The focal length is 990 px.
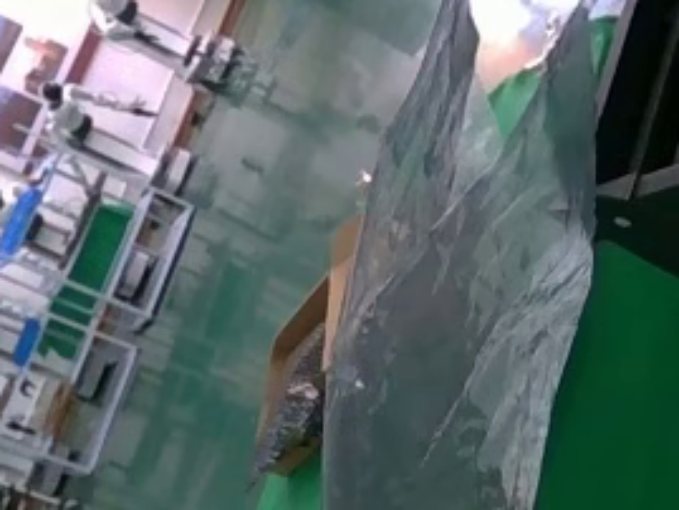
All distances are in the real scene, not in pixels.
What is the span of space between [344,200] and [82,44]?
3990 millimetres

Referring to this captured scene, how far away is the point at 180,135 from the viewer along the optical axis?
7513 mm

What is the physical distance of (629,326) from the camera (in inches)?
38.54

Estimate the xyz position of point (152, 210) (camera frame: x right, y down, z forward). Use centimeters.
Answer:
(-132.8, -30.7, 701.3)

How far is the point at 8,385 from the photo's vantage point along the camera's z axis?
6.483 metres

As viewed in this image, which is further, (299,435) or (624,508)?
(299,435)

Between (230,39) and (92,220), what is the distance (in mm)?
2181

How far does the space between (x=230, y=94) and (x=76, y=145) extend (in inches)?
48.87

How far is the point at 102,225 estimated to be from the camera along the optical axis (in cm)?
667.0

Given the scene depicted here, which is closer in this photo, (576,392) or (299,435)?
(576,392)

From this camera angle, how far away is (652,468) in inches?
37.00

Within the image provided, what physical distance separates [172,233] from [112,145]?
0.874m

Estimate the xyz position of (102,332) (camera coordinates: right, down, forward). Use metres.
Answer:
(-1.606, 0.524, 6.621)

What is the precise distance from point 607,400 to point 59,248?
609.3cm

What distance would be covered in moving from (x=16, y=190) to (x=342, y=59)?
2.708 meters

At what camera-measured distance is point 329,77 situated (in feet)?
17.599

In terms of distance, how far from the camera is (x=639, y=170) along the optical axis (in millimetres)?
609

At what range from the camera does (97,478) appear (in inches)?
250.60

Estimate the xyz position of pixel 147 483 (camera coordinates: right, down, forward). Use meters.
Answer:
(-1.032, 1.230, 5.230)

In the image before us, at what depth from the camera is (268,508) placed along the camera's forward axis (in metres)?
1.341
